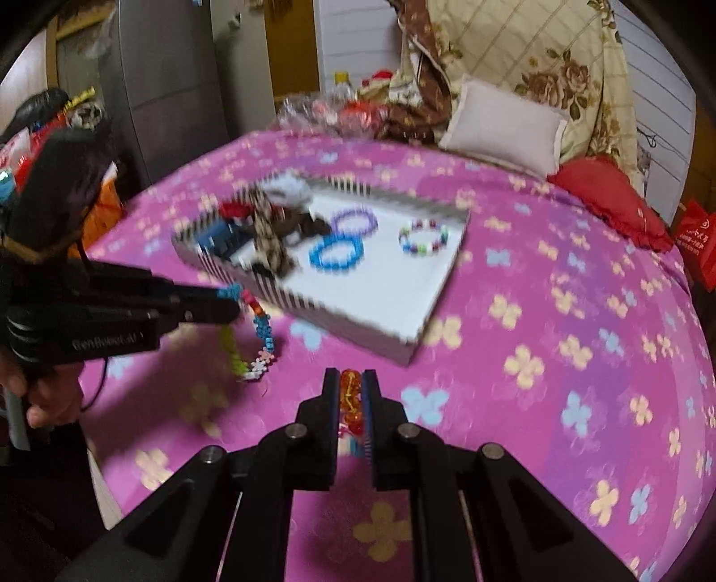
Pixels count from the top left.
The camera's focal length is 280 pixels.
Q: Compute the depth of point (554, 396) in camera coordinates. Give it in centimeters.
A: 17.4
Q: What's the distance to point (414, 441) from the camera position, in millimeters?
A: 73
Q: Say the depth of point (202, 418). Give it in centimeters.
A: 18.5
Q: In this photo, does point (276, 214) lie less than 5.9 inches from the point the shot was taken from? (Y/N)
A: N
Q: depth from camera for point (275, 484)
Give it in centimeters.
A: 5.6
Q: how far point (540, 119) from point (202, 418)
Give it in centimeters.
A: 114.0
